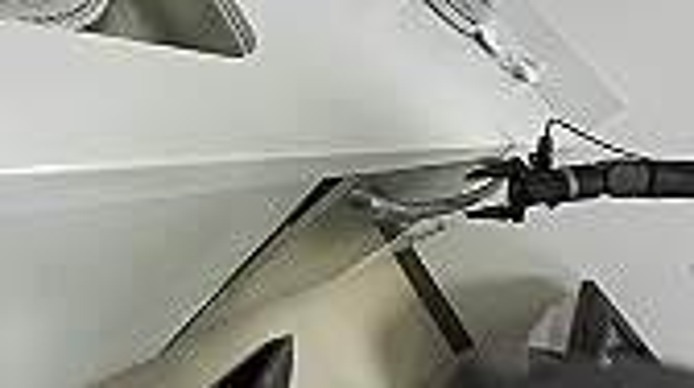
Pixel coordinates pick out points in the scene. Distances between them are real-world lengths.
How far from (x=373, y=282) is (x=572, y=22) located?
1183 mm

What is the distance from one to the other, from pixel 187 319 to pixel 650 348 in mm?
1398

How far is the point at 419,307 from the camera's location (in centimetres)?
167.9

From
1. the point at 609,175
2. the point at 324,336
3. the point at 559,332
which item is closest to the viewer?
the point at 609,175

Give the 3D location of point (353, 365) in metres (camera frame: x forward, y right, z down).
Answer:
(1.293, 0.022, 0.594)

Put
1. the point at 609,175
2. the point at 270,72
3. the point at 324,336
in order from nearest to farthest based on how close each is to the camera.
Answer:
the point at 270,72 → the point at 609,175 → the point at 324,336

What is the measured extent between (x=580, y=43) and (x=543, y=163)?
0.787 m

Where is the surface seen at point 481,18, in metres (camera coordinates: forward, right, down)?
(1.081, 0.388, -0.506)

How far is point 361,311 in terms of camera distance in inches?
57.44

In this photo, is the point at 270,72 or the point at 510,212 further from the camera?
the point at 510,212

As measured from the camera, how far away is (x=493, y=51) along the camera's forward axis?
3.634ft

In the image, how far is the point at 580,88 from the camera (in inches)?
48.36

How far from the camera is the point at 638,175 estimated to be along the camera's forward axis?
62.7 cm

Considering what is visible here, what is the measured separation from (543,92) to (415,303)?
997 mm

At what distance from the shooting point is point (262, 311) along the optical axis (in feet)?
3.939

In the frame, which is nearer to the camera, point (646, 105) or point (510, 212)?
point (510, 212)

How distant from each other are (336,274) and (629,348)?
3.032 ft

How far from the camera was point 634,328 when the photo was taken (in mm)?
1226

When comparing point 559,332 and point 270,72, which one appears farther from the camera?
point 559,332

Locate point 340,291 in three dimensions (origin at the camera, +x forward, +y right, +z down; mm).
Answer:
(1460, -23, 380)

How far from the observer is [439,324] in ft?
5.465

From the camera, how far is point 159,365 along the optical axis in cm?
92.8

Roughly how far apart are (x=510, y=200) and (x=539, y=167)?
0.082 m
